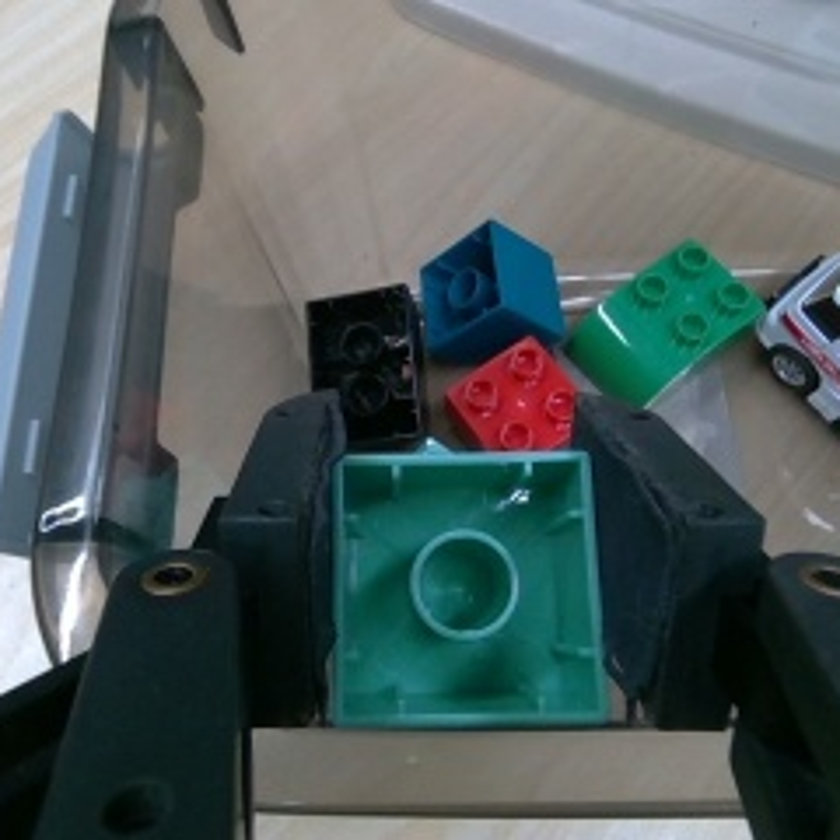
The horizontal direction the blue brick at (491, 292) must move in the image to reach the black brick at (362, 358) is left.
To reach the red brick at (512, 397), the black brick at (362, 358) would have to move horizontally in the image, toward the right.
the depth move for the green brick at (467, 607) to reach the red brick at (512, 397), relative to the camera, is farther
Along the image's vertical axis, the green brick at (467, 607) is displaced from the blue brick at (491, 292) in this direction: down.
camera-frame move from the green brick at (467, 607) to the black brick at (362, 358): 2 cm left, 4 cm up and 13 cm forward
